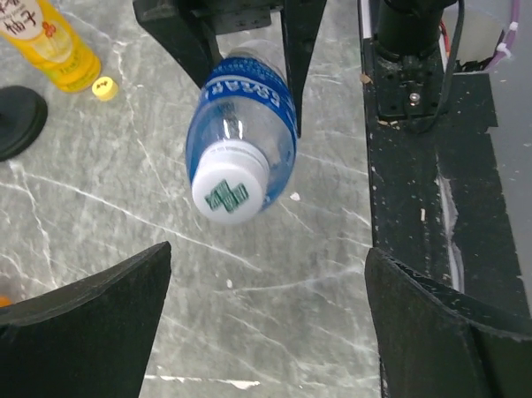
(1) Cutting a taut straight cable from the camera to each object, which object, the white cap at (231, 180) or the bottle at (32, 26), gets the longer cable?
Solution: the bottle
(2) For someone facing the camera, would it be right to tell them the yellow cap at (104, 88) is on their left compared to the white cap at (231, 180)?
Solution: no
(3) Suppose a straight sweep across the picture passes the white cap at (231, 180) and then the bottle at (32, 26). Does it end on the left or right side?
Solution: left
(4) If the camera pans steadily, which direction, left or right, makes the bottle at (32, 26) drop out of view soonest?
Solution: right
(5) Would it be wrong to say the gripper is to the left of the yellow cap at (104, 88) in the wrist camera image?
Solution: yes
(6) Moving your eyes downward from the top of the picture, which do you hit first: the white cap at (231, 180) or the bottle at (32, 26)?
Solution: the bottle
